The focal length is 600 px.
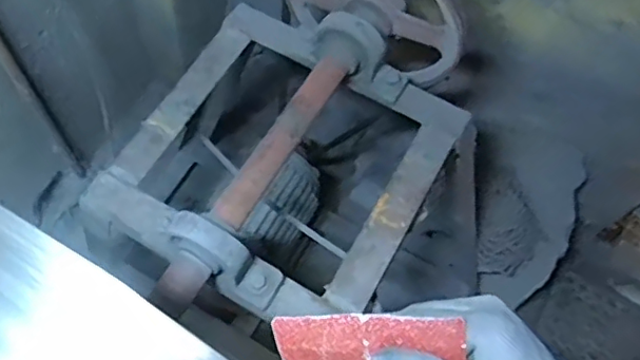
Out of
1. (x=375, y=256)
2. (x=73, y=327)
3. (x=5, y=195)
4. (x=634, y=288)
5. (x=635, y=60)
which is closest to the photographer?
(x=73, y=327)

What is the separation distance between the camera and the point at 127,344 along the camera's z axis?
397 millimetres

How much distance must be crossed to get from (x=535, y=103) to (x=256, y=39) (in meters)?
0.52

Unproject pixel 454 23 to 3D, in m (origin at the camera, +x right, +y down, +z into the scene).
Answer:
(0.160, -0.188, 0.723)

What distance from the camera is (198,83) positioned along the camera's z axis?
0.79m

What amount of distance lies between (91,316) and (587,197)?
103.1 centimetres

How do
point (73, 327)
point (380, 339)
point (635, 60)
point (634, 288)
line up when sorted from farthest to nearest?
point (634, 288), point (635, 60), point (73, 327), point (380, 339)

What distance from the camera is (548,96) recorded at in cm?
103.0

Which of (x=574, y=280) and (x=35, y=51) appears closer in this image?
(x=35, y=51)

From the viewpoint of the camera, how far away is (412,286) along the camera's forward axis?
1.21 meters

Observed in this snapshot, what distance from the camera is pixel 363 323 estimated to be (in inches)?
14.27

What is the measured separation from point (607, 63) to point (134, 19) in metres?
0.84

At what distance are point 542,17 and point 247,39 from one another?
442 mm

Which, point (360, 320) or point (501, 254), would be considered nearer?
point (360, 320)

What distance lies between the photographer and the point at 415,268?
47.51 inches

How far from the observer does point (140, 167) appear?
0.73 meters

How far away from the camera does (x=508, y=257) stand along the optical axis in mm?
1123

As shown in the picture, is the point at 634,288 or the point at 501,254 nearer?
the point at 501,254

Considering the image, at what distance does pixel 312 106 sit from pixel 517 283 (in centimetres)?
64.5

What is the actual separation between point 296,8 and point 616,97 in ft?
1.71

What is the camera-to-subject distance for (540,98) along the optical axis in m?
1.04

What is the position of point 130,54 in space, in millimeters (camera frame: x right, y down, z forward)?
(-389, -257, 1184)

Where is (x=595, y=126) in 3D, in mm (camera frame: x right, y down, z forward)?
(454, -91, 1026)
